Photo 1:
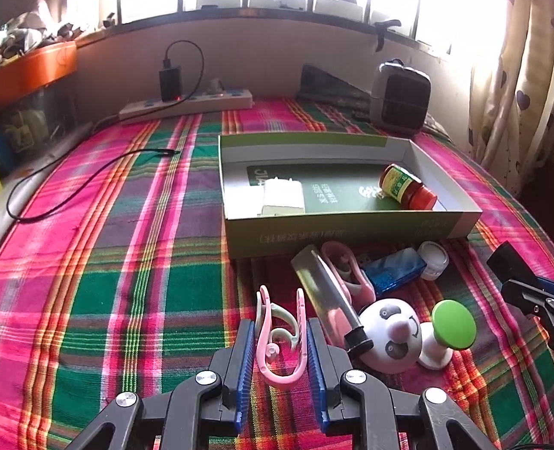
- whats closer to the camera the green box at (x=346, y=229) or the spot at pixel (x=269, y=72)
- the green box at (x=346, y=229)
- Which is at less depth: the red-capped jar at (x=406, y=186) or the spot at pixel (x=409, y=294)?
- the spot at pixel (x=409, y=294)
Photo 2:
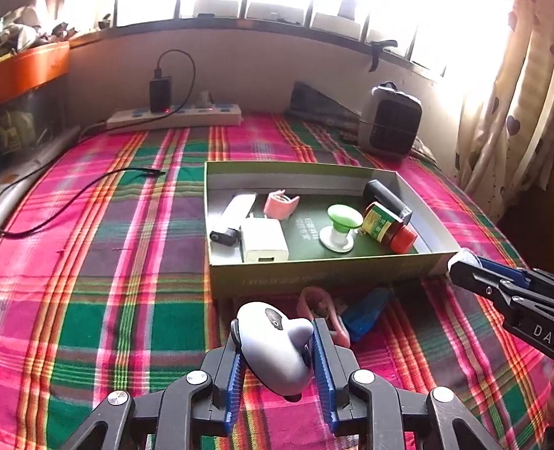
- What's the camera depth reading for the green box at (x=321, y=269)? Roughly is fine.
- 18 cm
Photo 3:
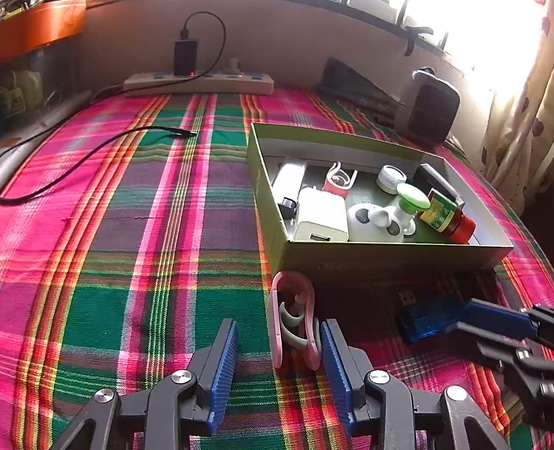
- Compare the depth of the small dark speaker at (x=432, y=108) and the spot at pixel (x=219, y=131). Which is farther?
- the small dark speaker at (x=432, y=108)
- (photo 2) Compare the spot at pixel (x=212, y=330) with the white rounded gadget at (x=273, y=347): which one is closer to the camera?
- the white rounded gadget at (x=273, y=347)
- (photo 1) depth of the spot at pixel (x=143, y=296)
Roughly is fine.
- 15 cm
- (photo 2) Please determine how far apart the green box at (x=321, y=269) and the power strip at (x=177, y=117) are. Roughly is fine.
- 40 cm
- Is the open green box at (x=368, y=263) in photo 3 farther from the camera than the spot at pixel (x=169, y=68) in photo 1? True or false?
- false
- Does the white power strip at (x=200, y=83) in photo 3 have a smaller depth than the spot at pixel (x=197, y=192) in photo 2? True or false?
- false
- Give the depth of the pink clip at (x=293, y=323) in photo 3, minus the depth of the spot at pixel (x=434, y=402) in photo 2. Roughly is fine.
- 7 cm
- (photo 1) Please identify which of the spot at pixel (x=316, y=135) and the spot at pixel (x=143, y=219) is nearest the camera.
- the spot at pixel (x=143, y=219)
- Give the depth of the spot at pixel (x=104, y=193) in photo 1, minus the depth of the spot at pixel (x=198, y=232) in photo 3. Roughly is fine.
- 8 cm
